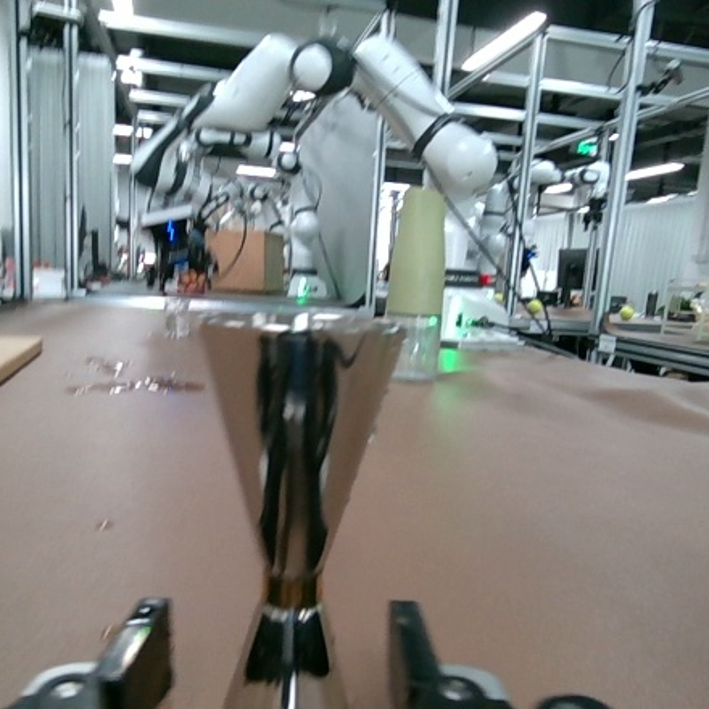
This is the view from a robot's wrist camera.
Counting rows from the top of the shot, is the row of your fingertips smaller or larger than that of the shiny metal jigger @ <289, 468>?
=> The row number is larger for the fingertips.
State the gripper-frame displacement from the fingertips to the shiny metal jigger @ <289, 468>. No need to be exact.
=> Travel 0 cm right, 5 cm up and 4 cm back.
